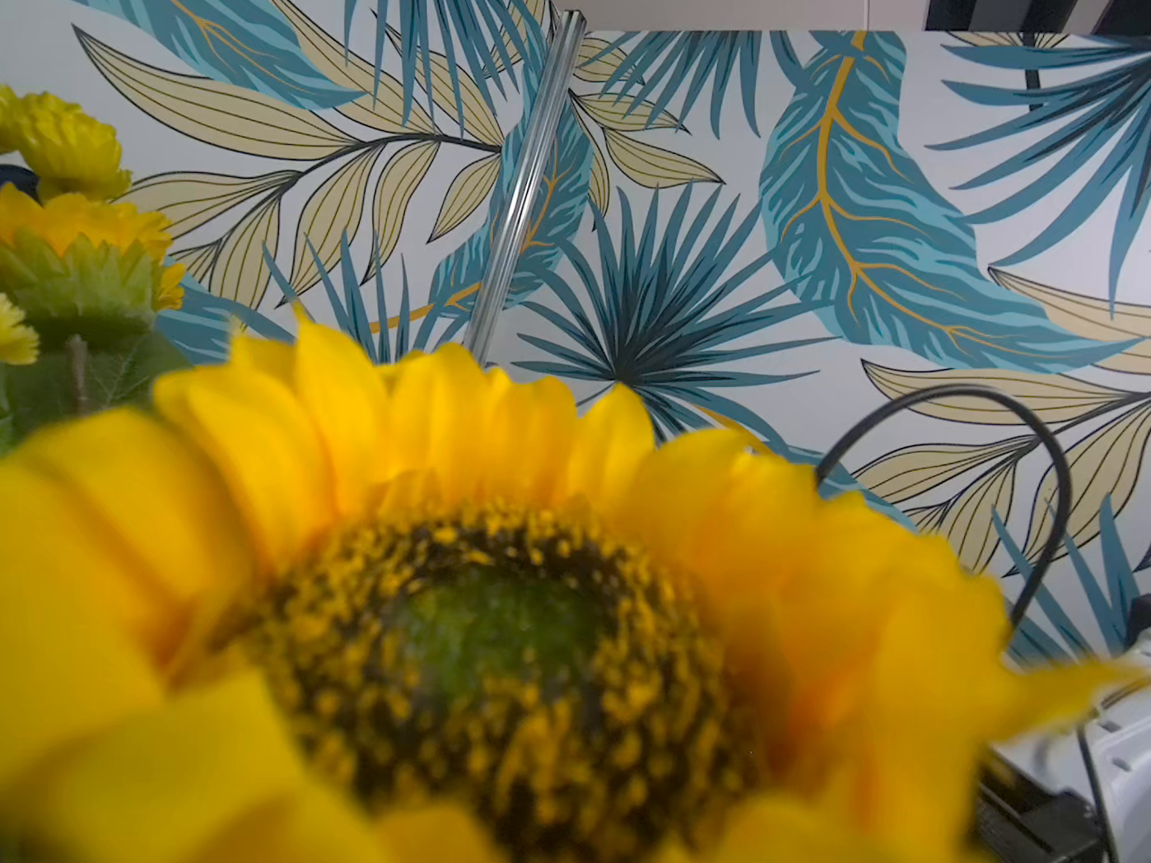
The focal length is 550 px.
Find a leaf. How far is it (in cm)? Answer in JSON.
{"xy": [235, 118], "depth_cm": 54.5}
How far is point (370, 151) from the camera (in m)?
0.683
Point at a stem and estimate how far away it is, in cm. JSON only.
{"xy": [76, 342], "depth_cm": 22.3}
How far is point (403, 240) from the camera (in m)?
0.765
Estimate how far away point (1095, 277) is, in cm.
57.0
